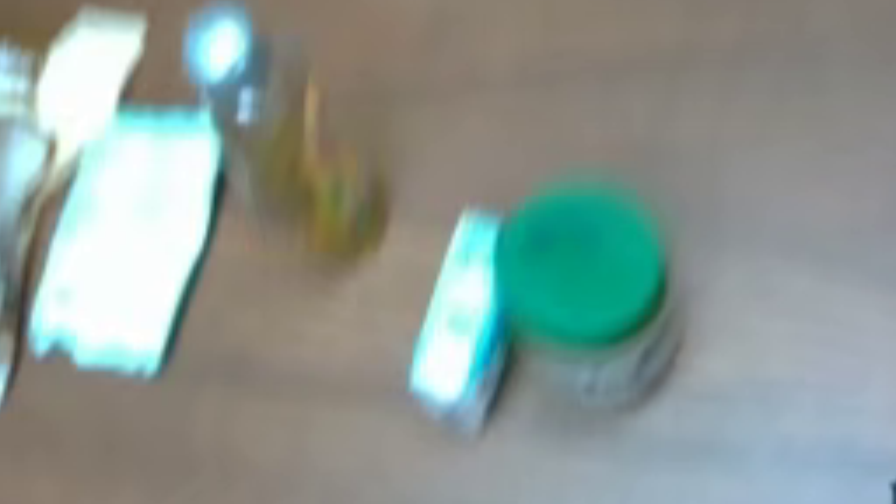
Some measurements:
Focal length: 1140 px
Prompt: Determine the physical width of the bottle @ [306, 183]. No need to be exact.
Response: About 47 millimeters

